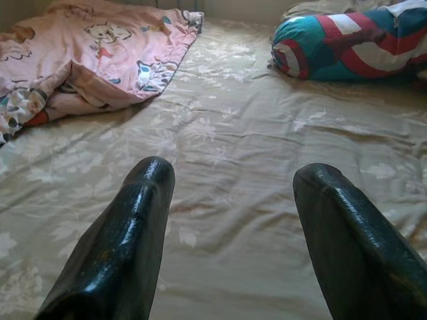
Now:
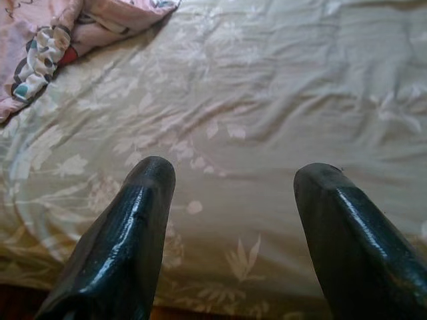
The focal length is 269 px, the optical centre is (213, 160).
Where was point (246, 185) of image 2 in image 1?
[185, 304]
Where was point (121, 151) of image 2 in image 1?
[59, 237]
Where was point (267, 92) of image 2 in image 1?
[226, 198]
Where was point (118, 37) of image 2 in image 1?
[95, 110]
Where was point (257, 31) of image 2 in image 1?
[229, 133]
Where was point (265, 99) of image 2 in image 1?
[224, 204]
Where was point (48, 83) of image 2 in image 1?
[5, 142]
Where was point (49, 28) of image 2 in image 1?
[27, 89]
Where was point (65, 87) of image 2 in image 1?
[23, 149]
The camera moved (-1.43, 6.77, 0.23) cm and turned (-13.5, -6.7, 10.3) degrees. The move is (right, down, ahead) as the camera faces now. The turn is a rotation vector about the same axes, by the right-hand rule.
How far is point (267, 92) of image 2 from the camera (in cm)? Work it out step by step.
In image 1: (226, 198)
Lens distortion: small
With the camera's turn undone = (226, 198) rotated by (13.5, 6.7, -10.3) degrees = (259, 129)
Parallax in y = 129 − 92 = 37 px
Pixels from centre = 129 − 160 = -31 px
Depth = (focal length × move down − pixels from centre × move ahead) ÷ parallax = (269 × 6.77 − (-31) × 0.23) ÷ 37 = (1821.13 − (-7.13)) ÷ 37 = 1828.26 ÷ 37 = 49.4 cm
